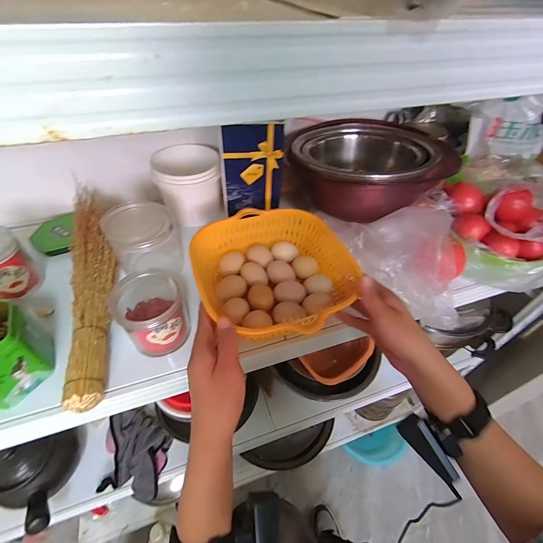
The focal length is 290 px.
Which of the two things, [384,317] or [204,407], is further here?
[384,317]

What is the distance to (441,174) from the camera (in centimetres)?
46.7

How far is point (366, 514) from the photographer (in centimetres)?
118.3

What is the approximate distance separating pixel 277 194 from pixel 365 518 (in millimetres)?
1346

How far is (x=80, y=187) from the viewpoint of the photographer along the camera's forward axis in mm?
561

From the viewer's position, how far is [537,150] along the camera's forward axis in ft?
1.88

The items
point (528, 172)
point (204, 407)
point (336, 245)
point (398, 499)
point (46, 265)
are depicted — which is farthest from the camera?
point (398, 499)

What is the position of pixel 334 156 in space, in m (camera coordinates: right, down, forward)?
(0.131, -0.237, 0.606)

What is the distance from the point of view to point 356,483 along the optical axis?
3.991 feet

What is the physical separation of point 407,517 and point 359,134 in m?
1.42

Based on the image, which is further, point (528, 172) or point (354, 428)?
point (354, 428)

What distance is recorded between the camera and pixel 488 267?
19.90 inches

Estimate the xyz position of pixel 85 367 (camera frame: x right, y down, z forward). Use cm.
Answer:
(-22.2, 11.5, 35.2)

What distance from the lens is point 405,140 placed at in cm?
55.6

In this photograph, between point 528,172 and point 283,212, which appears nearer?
point 283,212

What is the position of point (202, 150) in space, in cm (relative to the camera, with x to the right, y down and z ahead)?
(-13.1, -22.8, 55.5)

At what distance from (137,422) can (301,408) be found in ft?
1.42

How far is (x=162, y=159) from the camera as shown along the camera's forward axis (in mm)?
531

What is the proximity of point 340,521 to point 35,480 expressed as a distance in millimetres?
1109

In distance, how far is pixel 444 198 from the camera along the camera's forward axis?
0.56 meters

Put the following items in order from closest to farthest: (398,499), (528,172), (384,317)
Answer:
(384,317)
(528,172)
(398,499)

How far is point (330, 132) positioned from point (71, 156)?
1.856 ft

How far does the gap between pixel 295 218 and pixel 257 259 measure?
9.8cm
